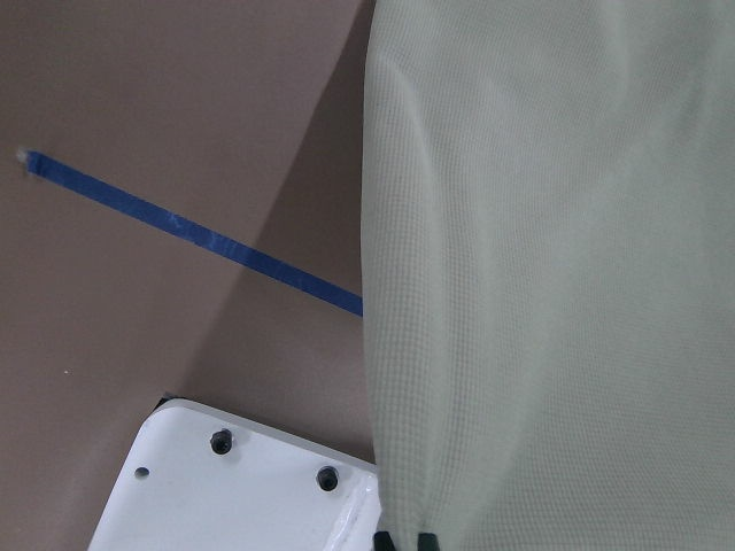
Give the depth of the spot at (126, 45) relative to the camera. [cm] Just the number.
25.8
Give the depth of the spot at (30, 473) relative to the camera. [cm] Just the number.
27.6
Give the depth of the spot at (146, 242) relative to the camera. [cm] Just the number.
27.2
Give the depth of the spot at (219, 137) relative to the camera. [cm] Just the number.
27.6
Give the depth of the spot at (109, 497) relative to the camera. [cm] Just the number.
27.8
